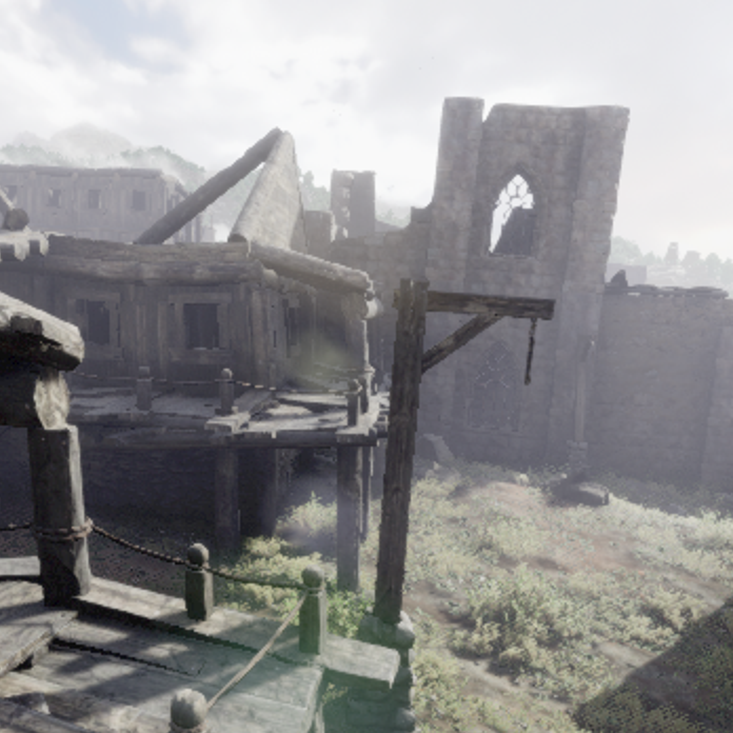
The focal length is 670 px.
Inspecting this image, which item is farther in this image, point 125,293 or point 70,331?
point 125,293

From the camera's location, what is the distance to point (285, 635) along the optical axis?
599 cm

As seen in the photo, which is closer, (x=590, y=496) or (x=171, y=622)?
(x=171, y=622)

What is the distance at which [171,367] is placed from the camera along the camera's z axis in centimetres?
1390

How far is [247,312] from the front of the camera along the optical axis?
13763mm

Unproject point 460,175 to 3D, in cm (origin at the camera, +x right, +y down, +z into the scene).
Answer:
(307, -633, 2391)

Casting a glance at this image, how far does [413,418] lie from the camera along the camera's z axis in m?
6.88

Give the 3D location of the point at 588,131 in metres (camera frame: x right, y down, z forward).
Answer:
(7.22, -7.61, 23.73)

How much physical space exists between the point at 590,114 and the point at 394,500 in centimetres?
2054

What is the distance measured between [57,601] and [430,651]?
5177mm

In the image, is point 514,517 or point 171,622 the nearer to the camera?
point 171,622

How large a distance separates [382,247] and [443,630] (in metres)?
16.2

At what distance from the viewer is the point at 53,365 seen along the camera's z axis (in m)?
5.73

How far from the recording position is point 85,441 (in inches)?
443

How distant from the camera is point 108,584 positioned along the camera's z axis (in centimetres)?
640

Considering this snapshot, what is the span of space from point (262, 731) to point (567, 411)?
20.8m

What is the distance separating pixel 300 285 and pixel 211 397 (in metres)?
5.49

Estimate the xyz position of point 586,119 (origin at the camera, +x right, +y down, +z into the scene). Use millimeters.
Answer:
(7148, -8021, 23765)

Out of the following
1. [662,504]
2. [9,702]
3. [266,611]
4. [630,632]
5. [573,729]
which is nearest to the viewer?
[9,702]

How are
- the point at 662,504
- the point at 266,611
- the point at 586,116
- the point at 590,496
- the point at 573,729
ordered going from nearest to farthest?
1. the point at 573,729
2. the point at 266,611
3. the point at 590,496
4. the point at 662,504
5. the point at 586,116

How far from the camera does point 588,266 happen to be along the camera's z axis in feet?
78.3

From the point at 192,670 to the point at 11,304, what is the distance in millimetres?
3286

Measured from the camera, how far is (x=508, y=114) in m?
24.1
